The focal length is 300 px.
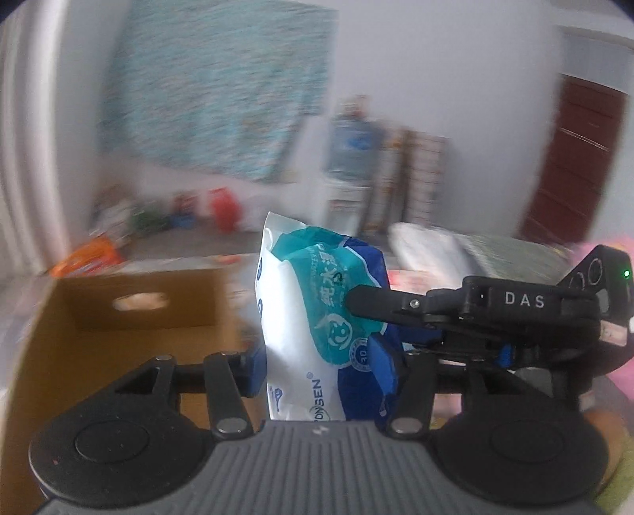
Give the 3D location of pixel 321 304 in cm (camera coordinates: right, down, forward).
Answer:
(0.0, 1.5, 14.2)

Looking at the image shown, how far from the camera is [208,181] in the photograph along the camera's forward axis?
5.605ft

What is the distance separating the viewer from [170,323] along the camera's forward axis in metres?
0.44

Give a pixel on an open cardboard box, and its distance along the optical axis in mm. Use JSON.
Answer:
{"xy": [99, 313], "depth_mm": 380}

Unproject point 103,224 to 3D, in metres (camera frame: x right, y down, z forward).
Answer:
(-1.231, -0.269, 1.354)

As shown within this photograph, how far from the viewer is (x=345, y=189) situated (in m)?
1.71

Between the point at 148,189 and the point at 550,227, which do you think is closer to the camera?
the point at 148,189

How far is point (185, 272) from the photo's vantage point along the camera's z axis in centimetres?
40.1

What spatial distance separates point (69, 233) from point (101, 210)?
314 mm

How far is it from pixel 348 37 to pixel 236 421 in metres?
1.98

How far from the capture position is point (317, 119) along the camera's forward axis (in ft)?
5.45

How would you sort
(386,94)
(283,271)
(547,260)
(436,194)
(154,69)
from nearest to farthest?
(283,271) → (547,260) → (154,69) → (386,94) → (436,194)

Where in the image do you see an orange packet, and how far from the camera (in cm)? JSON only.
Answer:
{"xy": [87, 262], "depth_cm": 114.0}

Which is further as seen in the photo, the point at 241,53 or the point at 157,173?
the point at 157,173

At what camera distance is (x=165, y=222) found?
64.98 inches

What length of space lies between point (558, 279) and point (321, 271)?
922 millimetres

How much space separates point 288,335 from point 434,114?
2092 millimetres

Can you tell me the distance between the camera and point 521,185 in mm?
2178

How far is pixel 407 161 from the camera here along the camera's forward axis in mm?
1776
